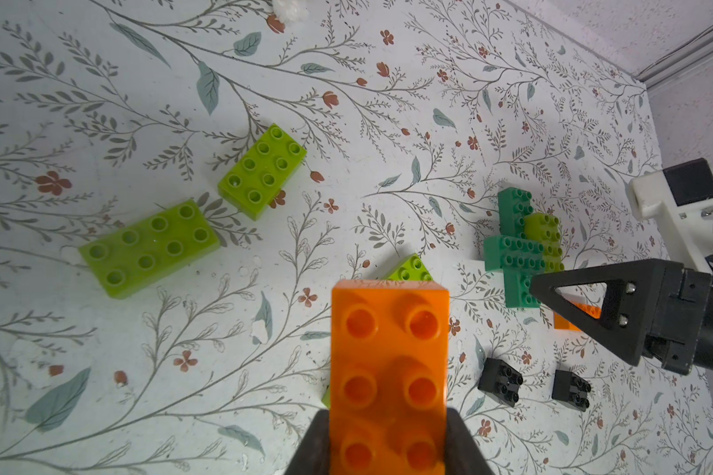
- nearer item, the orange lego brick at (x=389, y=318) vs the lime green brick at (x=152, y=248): the orange lego brick
